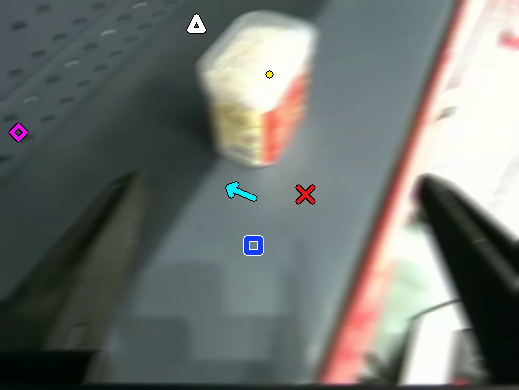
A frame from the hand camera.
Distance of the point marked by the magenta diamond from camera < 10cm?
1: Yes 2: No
2
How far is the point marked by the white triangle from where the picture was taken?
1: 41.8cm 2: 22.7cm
1
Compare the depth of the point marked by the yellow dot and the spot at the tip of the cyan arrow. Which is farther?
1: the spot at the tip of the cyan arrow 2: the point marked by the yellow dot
1
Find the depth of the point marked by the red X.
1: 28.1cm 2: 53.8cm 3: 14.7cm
1
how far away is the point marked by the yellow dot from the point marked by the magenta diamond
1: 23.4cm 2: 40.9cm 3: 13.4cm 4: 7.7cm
1
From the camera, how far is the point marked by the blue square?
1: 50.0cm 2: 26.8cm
2
